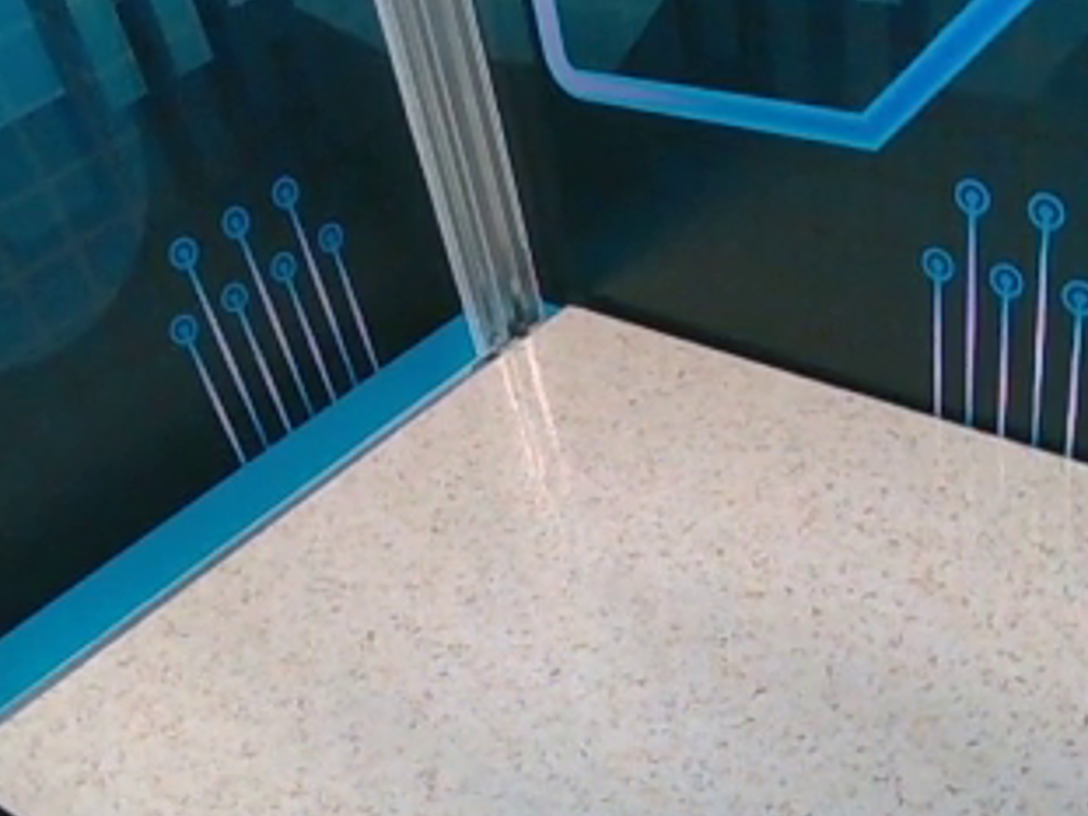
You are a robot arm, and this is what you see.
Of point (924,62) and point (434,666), point (924,62) is higher.
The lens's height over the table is 44.1 cm.
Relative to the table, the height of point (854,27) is 19.6 cm.
